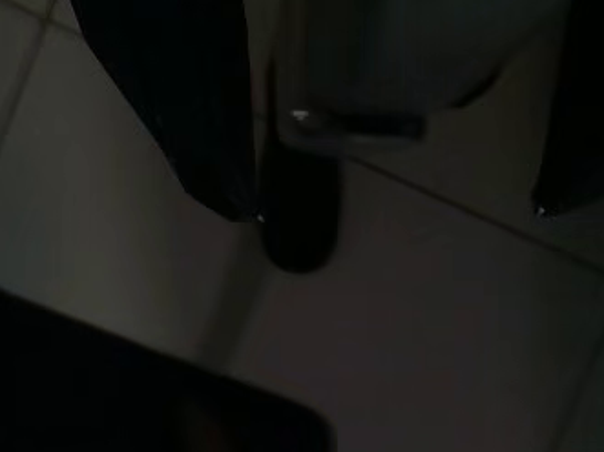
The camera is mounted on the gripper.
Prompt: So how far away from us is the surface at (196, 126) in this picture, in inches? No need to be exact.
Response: 4 inches

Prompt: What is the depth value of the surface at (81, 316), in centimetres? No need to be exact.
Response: 69 centimetres

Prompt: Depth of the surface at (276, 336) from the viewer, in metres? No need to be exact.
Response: 0.69 metres

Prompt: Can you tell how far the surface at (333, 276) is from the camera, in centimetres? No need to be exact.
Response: 69 centimetres

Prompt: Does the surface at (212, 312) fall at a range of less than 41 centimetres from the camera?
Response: no

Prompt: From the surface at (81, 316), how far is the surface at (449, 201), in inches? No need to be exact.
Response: 14 inches

